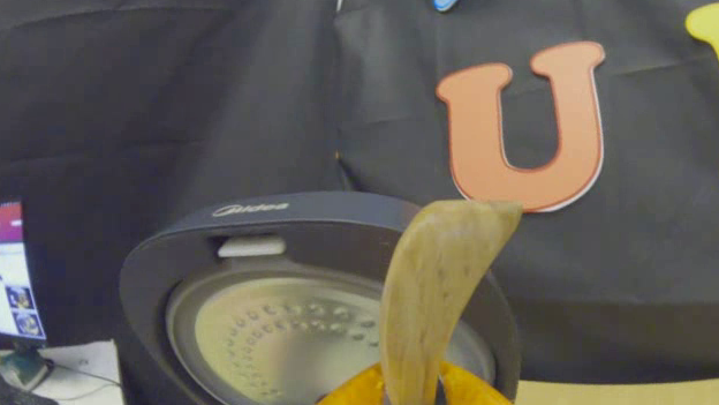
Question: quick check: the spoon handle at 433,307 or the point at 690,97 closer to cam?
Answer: spoon handle at 433,307

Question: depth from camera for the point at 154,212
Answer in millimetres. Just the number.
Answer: 798

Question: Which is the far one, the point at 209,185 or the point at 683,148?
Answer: point at 209,185

